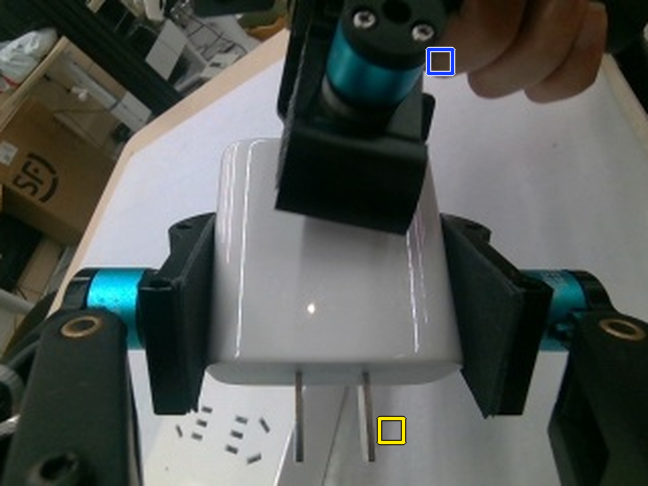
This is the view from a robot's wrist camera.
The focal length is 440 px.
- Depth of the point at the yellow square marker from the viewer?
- 7.4 in
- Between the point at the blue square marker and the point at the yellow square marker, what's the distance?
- 5.7 in
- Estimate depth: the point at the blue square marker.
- 5.7 in
